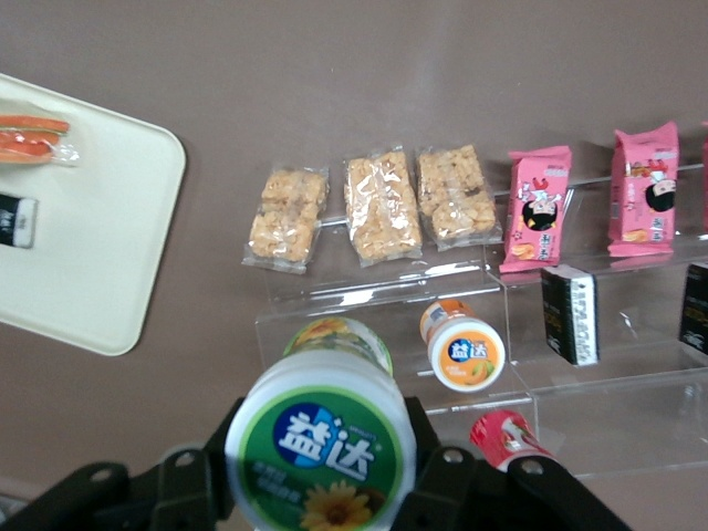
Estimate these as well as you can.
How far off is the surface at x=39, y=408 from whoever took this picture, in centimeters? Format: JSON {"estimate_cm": 50.6}
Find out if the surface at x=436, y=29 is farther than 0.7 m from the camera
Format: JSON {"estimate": false}
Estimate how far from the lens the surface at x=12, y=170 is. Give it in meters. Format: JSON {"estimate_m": 0.470}
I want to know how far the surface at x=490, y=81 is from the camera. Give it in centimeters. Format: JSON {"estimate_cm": 44.9}
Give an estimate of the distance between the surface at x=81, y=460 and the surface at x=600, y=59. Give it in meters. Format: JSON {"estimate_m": 0.749}
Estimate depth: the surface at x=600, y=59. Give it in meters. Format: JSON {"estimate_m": 0.444}
